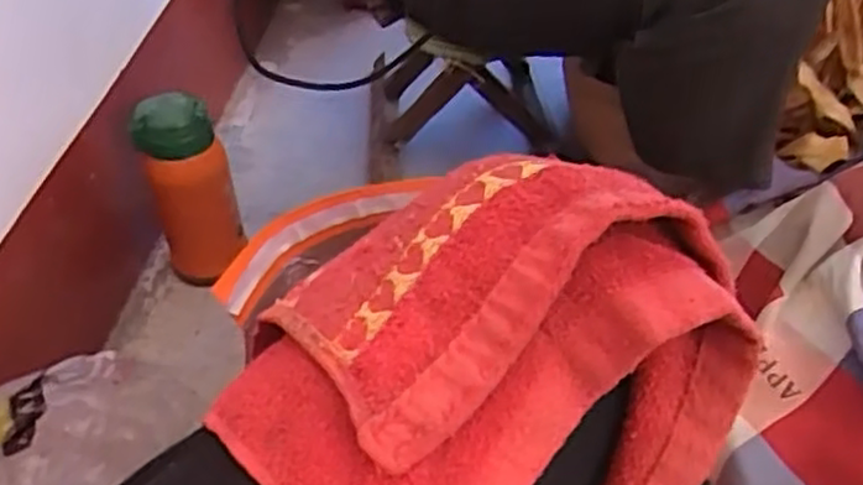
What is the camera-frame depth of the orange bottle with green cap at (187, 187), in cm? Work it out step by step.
Edges: (157, 93), (216, 280)
Physical span parallel to the image plane: about 19.4 cm
Span in the image = sqrt((216 - 157)^2 + (280 - 93)^2) = 196 px
Focal length: about 870 px
Depth = focal length * physical span / span in the image = 870 * 19.4 / 196 = 86.1 cm
